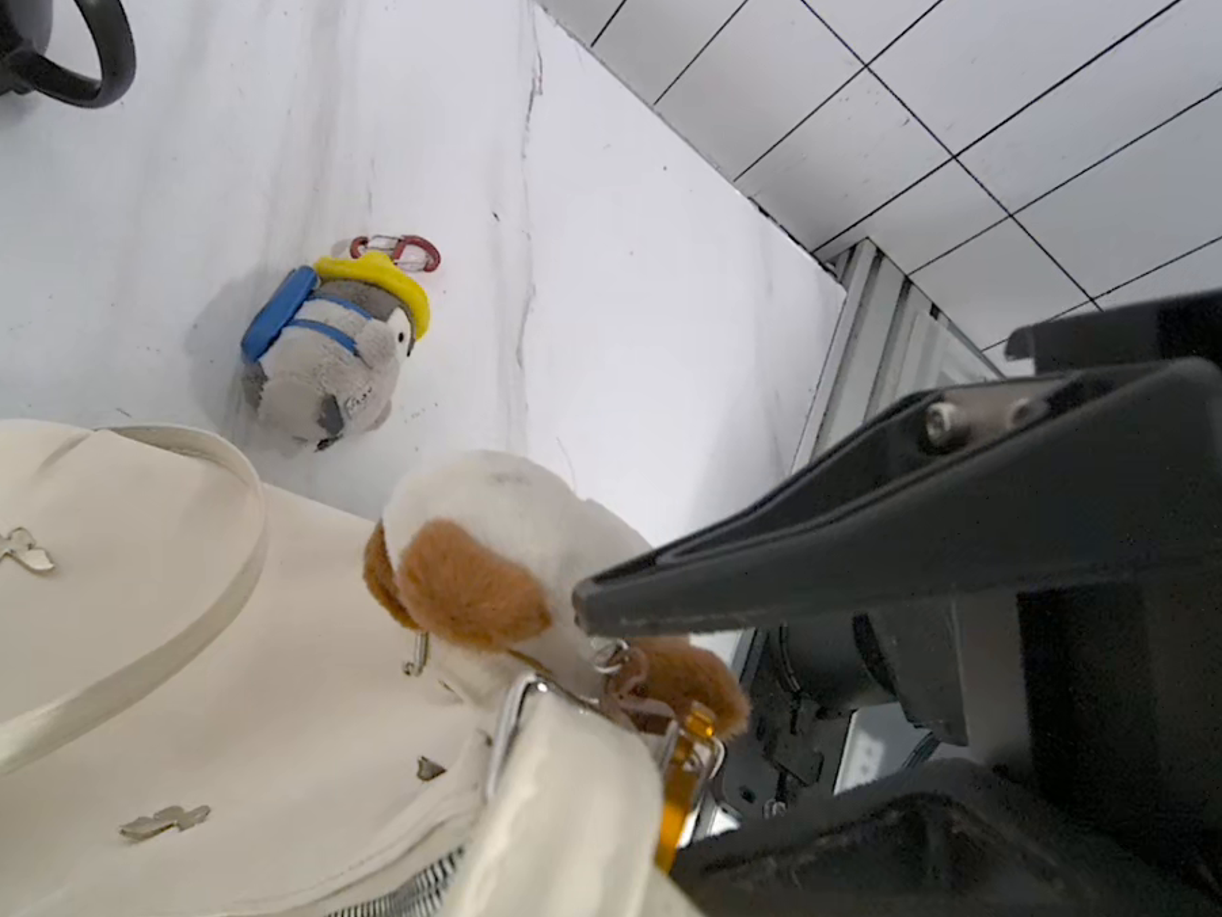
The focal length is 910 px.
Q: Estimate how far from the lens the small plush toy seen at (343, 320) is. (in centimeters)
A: ~38.2 cm
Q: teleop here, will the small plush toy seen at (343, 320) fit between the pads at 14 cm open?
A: yes
